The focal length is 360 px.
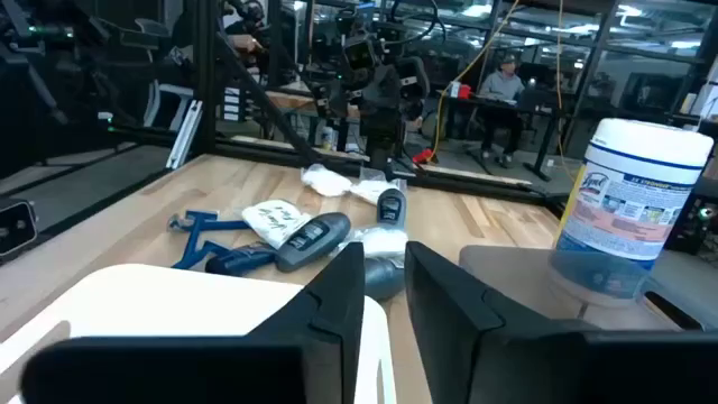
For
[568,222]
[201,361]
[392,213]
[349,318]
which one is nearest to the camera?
[201,361]

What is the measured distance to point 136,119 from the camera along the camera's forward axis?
0.797 m

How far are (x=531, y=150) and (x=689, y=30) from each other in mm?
1828

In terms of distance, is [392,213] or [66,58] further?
[66,58]

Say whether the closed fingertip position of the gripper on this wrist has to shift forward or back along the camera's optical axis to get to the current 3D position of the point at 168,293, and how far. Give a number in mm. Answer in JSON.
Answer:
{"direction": "forward", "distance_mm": 123}

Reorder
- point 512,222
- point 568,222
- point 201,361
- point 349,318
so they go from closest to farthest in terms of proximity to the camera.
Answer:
point 201,361 → point 349,318 → point 568,222 → point 512,222

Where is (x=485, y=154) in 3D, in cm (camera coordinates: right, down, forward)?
(153.4, -54.6, 437.1)

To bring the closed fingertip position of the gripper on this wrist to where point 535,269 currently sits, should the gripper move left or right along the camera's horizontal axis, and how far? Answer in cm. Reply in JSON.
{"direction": "right", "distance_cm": 18.1}

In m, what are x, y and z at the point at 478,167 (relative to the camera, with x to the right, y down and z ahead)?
(1.298, -0.344, 3.905)

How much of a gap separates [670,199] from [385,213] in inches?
13.00

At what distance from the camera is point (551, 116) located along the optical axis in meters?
4.081

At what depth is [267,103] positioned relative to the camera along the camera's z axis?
0.716m

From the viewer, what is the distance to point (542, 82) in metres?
3.985

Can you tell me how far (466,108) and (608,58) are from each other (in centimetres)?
152.5

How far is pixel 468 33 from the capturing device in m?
3.932

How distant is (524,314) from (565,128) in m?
4.783

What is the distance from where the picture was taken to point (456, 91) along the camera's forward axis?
4.092 m

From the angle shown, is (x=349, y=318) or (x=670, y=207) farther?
(x=670, y=207)

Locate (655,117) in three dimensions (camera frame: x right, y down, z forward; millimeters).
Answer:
(2993, -827, 3627)

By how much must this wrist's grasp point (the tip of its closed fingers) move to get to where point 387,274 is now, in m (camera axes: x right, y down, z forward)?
(0.021, 0.058, 0.270)

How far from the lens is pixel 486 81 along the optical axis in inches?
159.05

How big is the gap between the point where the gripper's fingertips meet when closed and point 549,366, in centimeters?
6.8

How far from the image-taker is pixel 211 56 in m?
0.687

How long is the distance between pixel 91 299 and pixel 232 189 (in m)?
0.400

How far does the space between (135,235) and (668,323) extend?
63.1cm

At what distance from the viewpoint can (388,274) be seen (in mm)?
380

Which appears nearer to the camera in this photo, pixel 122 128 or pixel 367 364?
pixel 367 364
